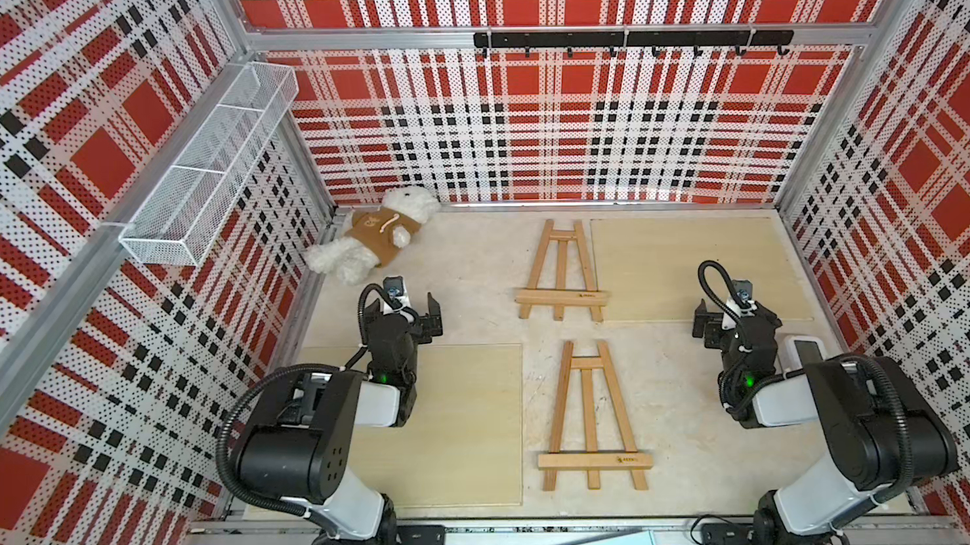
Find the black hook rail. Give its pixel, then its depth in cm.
(655, 39), 90.1 cm
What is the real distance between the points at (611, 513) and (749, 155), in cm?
86.5
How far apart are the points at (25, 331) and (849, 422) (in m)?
0.870
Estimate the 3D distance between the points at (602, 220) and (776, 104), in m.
0.462
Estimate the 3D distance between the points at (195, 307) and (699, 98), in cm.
105.0
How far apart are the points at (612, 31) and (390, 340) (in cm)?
67.7
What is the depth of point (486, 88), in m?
1.028
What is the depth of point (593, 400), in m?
0.906
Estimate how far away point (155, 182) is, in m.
0.677
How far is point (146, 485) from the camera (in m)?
0.691
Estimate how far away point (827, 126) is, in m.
1.057
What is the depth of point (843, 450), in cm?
49.0
